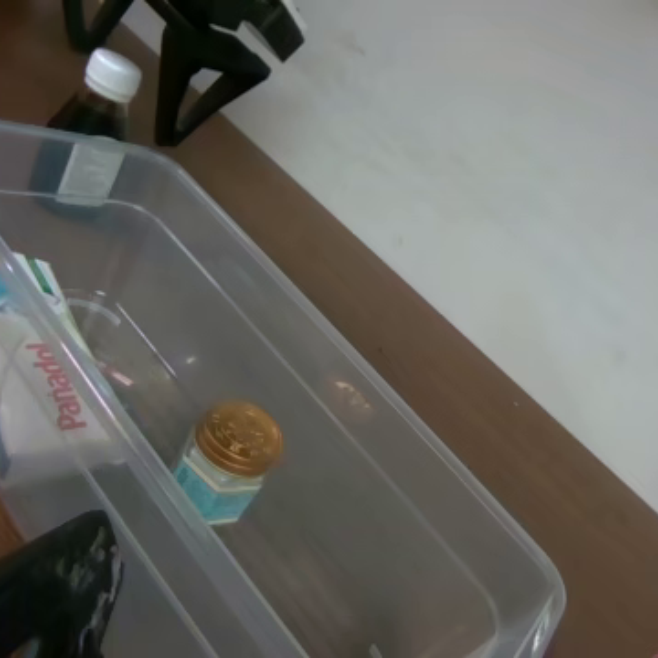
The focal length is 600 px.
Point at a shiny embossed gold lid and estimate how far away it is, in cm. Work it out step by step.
Position in the image: (238, 432)
Edge pixels: (211, 409), (268, 466)
Apparent size = √((268 - 211)² + (466 - 409)²) = 81 px
Actual size ≈ 3.8 cm
Distance from the camera = focal length × actual size / apparent size = 600 × 3.8 / 81 = 28.1 cm
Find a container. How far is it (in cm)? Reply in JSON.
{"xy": [371, 563], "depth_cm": 30.0}
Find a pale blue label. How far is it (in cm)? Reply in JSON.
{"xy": [222, 505], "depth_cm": 28.1}
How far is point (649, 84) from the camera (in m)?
0.559
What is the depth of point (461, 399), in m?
0.556
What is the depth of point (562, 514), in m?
0.499
